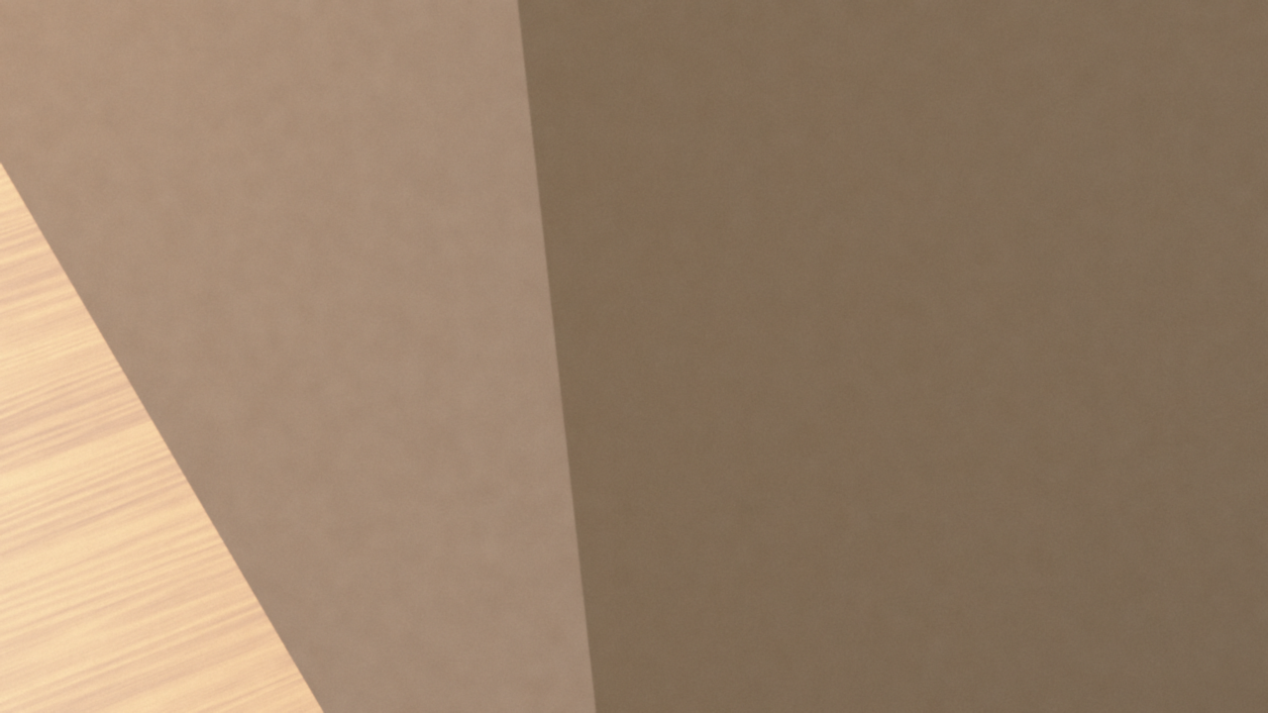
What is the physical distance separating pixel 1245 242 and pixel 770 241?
0.183ft

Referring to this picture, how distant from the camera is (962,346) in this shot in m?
0.339

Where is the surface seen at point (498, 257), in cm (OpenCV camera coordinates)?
(-1.3, -1.0, 32.9)

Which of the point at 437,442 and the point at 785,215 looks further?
the point at 437,442

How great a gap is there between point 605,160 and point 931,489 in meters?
0.058

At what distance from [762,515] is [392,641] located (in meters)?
0.097

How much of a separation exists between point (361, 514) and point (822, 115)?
0.122m

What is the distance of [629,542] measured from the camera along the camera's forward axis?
33.4 centimetres

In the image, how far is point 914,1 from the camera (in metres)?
0.317

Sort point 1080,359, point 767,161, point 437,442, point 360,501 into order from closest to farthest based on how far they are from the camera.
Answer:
point 767,161, point 1080,359, point 437,442, point 360,501

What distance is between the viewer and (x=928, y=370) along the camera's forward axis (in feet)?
1.113

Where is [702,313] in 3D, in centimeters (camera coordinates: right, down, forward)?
(0.7, -0.4, 32.4)

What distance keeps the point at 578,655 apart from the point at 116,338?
23.1 cm

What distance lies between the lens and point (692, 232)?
1.047 ft

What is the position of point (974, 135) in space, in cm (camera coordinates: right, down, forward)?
(3.3, -2.1, 32.7)

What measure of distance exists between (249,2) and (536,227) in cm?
9.6

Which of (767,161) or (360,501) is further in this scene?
(360,501)

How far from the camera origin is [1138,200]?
0.340 metres

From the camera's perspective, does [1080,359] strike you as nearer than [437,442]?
Yes

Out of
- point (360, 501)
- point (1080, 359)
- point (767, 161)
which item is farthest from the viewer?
point (360, 501)

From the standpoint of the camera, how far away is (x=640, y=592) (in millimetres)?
338

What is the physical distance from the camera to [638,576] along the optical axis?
33.7cm

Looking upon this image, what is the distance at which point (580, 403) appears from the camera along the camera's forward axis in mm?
323
